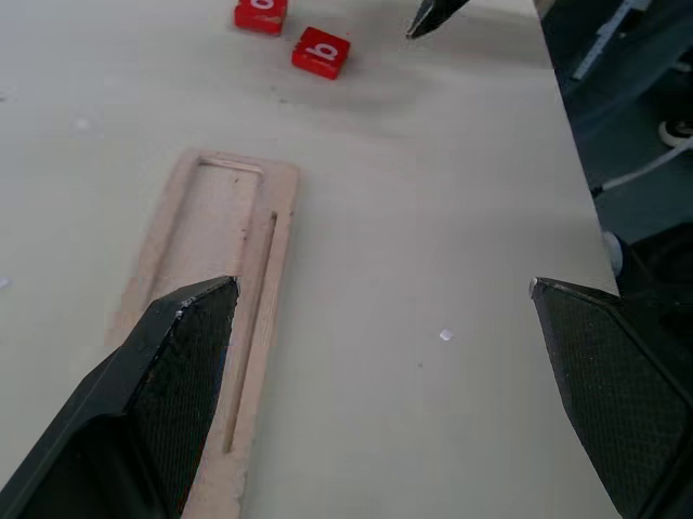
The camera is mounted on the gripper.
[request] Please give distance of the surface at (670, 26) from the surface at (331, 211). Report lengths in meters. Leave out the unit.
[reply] 1.139
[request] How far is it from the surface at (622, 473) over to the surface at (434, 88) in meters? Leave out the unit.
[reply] 0.247
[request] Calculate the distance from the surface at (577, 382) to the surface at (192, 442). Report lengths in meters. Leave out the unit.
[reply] 0.073
